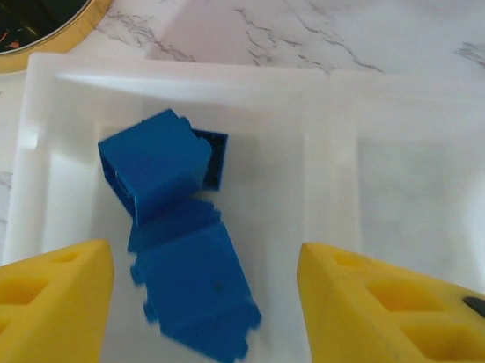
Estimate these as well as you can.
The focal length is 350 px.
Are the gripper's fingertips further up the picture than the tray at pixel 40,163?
No.
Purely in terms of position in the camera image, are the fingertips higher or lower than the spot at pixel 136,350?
Higher.
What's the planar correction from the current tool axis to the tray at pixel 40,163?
Left by 6.3 centimeters / up by 0.4 centimeters.
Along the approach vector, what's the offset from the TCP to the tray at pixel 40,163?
4.2 centimeters.
